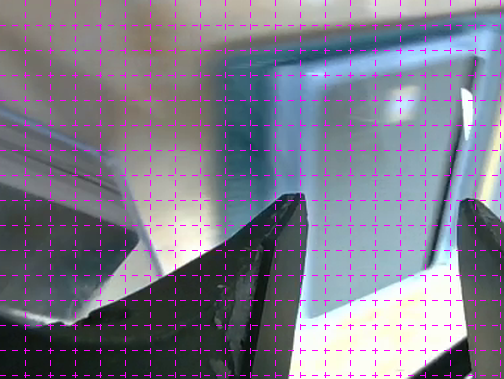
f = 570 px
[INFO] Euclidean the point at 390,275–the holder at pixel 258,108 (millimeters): 83
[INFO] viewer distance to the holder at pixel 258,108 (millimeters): 148
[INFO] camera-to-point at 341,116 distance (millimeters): 148
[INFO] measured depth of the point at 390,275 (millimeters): 194
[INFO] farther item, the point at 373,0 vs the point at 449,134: point at 449,134
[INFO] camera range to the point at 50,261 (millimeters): 156
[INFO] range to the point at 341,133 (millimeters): 151
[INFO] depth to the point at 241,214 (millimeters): 168
